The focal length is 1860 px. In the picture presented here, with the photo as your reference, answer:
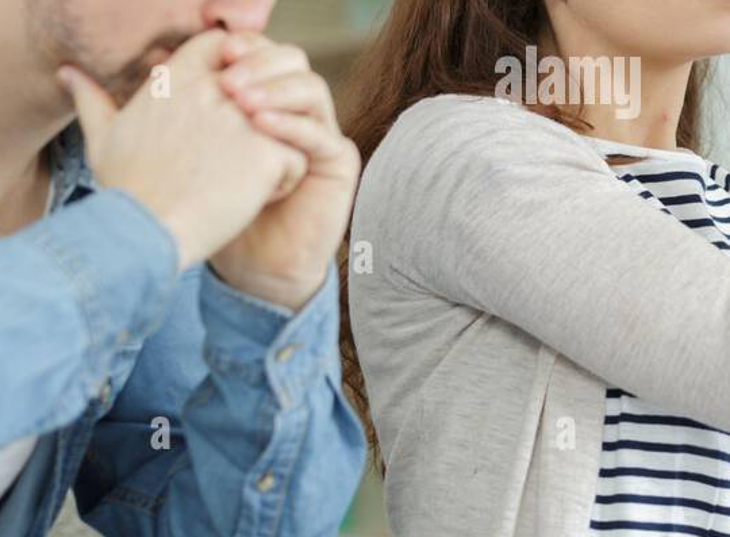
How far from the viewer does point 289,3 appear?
4.24 metres

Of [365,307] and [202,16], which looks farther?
[365,307]

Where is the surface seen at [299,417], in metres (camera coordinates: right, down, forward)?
(-0.04, 0.08, 1.07)

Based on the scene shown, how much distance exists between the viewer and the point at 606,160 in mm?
1393

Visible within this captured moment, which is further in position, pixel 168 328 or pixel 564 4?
pixel 564 4

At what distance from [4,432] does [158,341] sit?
1.03 feet

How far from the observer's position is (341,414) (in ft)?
3.67

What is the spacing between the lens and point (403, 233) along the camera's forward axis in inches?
52.1

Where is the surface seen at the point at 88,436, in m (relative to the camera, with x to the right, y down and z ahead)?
(-0.16, 0.10, 1.13)

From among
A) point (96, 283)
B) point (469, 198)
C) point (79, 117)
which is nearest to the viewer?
point (96, 283)

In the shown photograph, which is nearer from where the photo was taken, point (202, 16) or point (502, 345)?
point (202, 16)

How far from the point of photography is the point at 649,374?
3.90 feet

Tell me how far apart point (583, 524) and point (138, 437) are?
0.97ft

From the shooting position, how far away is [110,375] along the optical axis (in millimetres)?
1128

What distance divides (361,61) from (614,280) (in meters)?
0.51

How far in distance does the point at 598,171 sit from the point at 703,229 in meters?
0.12

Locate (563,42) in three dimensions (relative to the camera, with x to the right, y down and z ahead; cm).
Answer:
(16, -18, 150)

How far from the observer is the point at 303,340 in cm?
105

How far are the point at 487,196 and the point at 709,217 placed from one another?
0.66 ft

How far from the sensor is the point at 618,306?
1.19m

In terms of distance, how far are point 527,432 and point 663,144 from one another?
35 centimetres

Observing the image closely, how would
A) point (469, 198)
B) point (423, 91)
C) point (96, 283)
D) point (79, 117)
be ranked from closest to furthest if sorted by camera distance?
point (96, 283) < point (79, 117) < point (469, 198) < point (423, 91)

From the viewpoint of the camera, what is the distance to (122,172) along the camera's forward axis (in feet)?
3.09
